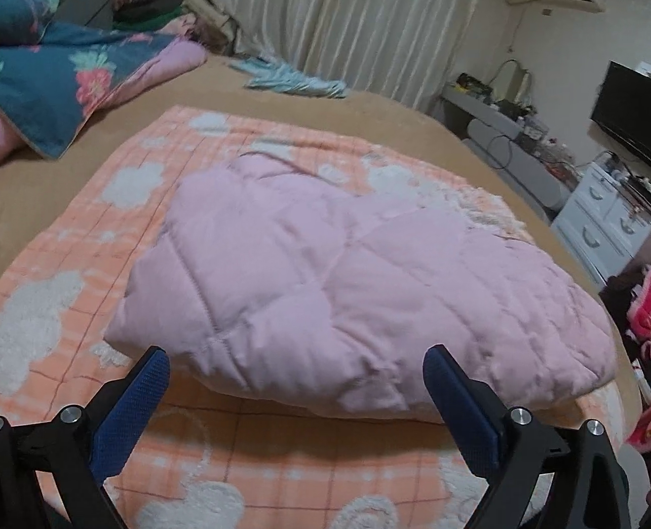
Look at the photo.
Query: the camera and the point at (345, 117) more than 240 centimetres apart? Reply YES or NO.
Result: NO.
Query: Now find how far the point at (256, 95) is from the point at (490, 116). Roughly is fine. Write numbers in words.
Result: One hundred ninety-five centimetres.
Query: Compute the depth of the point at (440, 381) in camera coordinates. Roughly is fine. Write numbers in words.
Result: Ten centimetres.
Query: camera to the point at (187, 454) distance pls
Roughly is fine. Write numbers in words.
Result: Eighteen centimetres.
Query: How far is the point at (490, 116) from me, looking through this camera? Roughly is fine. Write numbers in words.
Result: One hundred ninety-nine centimetres.
